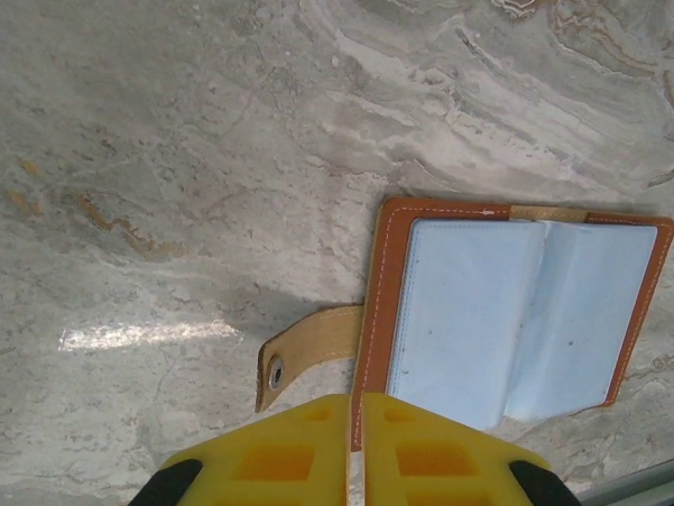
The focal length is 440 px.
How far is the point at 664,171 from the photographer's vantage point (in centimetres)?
20.6

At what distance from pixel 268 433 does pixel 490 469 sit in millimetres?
35

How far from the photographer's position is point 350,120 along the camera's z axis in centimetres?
14.2

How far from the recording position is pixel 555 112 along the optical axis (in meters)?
0.171

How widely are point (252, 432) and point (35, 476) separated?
4.44 inches

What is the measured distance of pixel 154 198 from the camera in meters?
0.127

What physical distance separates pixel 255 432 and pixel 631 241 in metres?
0.192

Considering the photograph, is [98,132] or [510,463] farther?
[98,132]

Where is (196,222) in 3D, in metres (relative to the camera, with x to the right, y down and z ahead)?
(-0.042, -0.009, 0.134)

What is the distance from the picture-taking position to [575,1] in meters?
0.158

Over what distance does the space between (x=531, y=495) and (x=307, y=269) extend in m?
0.107

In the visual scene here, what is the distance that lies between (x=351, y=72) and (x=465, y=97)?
1.76 inches

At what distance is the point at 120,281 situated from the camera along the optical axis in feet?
0.430

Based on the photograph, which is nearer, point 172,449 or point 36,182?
point 36,182

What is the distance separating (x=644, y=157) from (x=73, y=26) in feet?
0.740

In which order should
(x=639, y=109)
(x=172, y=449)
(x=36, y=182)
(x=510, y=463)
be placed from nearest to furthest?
1. (x=510, y=463)
2. (x=36, y=182)
3. (x=172, y=449)
4. (x=639, y=109)

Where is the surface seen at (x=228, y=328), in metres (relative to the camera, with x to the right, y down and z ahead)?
(-0.036, 0.025, 0.148)

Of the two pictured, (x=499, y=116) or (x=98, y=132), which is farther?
(x=499, y=116)

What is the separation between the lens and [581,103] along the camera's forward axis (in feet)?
0.572

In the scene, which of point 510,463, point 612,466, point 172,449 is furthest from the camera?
point 612,466

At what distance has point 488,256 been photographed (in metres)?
0.166

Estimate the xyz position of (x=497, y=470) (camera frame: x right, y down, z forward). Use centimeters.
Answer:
(2.2, 3.0, 6.0)

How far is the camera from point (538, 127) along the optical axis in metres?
0.170
